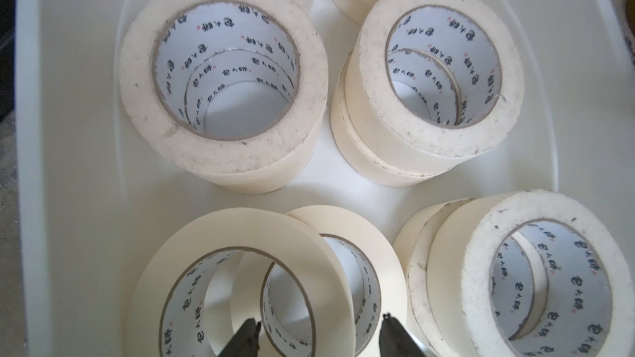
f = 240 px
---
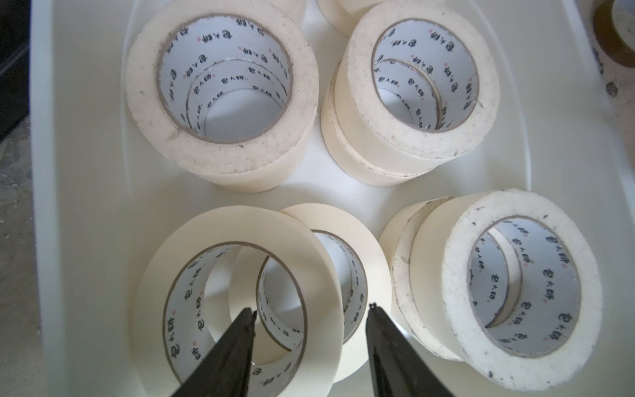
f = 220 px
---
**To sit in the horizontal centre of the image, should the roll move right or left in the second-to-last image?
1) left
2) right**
2

